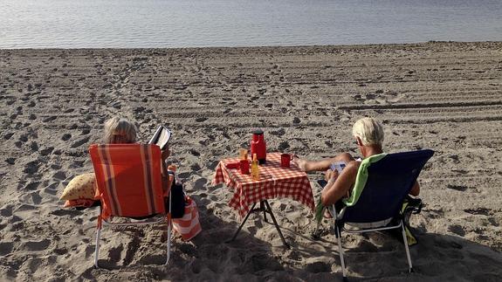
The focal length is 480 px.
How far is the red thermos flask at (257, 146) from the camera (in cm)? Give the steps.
Opposite edges: (257, 129), (259, 164)
Physical span ≈ 30.0 cm
Span in the image = √((259 − 257)² + (164 − 129)²) = 35 px
Depth = focal length × physical span / span in the image = 480 × 30.0 / 35 = 411.4 cm
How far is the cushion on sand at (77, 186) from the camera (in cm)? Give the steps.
Opposite edges: (61, 194), (95, 193)
Physical span ≈ 28.8 cm
Span in the image = √((95 − 61)² + (194 − 193)²) = 34 px
Depth = focal length × physical span / span in the image = 480 × 28.8 / 34 = 406.6 cm
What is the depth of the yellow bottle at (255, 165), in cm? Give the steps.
Opposite edges: (255, 153), (255, 180)
Physical span ≈ 22.0 cm
Span in the image = 180 − 153 = 27 px
Depth = focal length × physical span / span in the image = 480 × 22.0 / 27 = 391.1 cm
